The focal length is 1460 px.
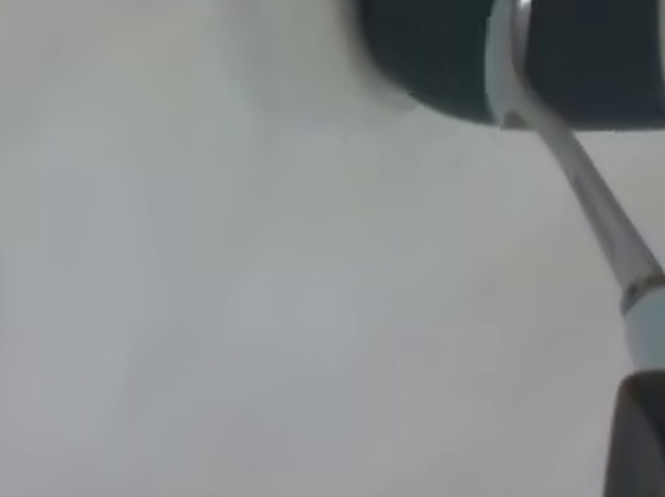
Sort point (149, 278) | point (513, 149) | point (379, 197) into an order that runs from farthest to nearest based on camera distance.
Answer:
point (513, 149) → point (379, 197) → point (149, 278)

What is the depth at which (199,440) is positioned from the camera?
0.388 m

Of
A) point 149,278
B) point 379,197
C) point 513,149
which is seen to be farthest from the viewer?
point 513,149

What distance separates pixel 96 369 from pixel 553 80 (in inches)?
5.51

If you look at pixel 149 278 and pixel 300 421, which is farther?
pixel 300 421

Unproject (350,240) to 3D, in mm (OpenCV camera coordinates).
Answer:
(5, -2, 436)

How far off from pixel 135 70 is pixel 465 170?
0.177m

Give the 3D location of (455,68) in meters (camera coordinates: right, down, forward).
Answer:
(0.033, -0.049, 0.399)

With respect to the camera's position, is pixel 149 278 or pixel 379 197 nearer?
pixel 149 278

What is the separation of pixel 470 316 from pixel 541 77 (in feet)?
0.468

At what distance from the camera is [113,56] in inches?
13.11

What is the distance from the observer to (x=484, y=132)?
49.9 centimetres

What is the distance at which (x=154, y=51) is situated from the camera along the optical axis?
0.345m

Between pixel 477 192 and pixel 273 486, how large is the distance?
13.4cm

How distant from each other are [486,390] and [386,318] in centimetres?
8.4

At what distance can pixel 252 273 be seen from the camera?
0.396 meters

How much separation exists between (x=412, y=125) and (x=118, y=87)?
0.142 metres

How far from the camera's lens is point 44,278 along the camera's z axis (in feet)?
1.068

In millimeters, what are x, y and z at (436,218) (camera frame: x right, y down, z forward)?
(34, -10, 480)

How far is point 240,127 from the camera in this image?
0.380 m

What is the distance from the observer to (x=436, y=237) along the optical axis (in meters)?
0.482

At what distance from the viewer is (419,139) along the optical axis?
0.463m

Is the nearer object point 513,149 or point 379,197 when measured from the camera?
point 379,197
